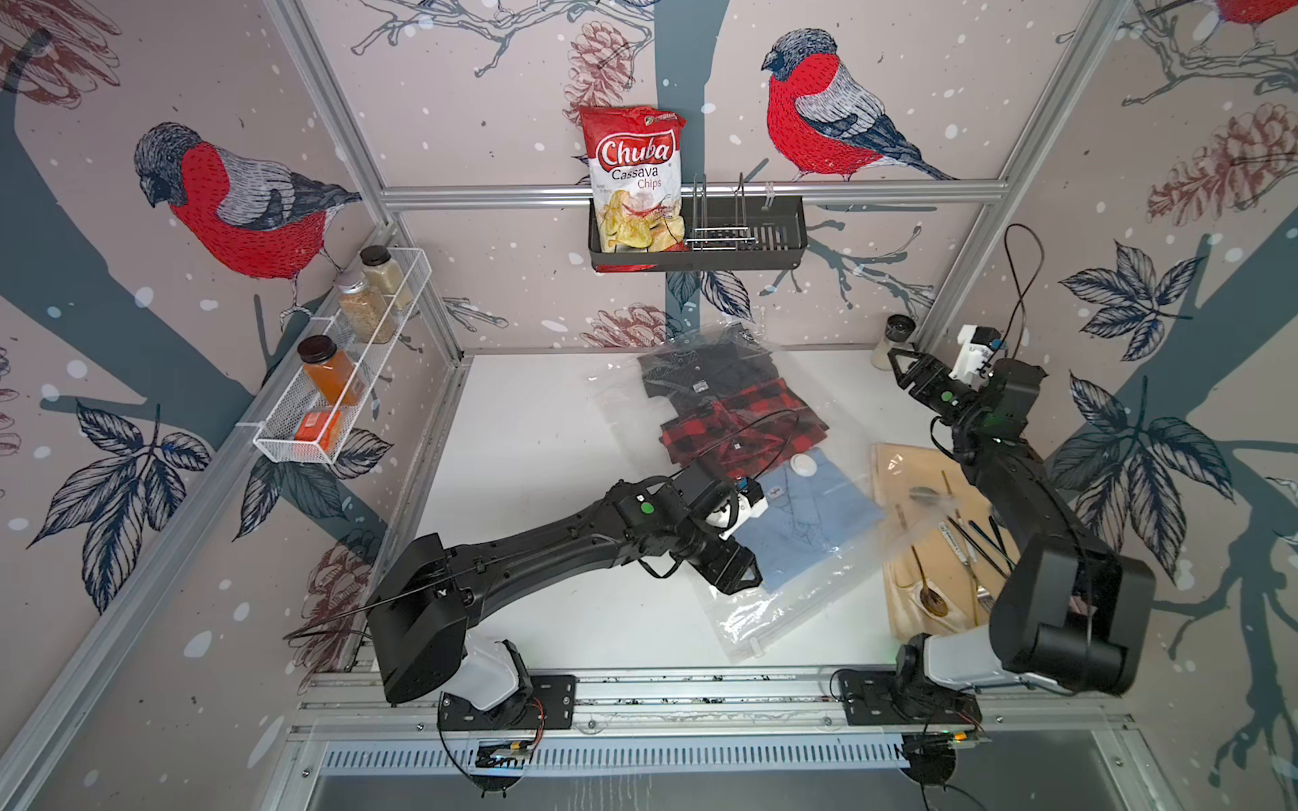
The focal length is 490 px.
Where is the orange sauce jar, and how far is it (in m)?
(326, 365), 0.673 m
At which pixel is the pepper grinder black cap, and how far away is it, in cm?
(898, 328), 111.6 cm
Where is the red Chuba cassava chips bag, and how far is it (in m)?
(634, 155), 0.832 m
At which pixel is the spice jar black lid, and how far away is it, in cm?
(373, 255), 81.7 cm
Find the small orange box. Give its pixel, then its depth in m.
(314, 427), 0.680 m
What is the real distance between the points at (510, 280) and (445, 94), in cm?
38.1
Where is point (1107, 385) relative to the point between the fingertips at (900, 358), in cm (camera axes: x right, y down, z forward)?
27.9, 4.7, -8.6
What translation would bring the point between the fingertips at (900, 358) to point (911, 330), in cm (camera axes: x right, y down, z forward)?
15.4, -8.0, 26.9
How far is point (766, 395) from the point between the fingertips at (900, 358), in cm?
32.1
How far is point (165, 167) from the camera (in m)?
0.575
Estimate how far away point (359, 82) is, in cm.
81.7
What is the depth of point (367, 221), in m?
0.952
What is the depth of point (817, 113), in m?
0.883
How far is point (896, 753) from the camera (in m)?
0.706
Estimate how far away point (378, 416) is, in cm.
97.6
